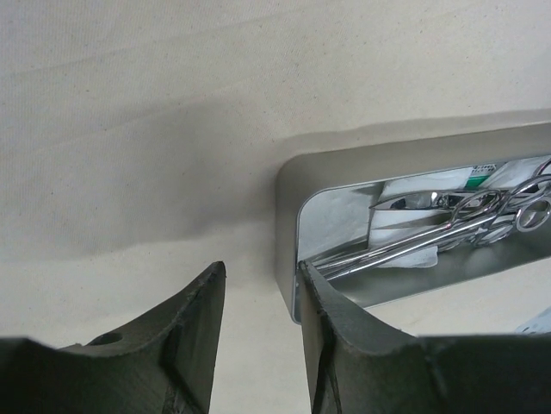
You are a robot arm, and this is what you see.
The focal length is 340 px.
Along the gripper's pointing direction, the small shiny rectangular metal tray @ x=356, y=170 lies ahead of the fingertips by 1.0 inches.
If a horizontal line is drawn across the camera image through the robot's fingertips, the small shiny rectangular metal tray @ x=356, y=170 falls above it.
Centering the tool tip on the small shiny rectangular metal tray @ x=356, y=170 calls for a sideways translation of 1.6 inches to the right.
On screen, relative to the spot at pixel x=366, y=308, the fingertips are higher.
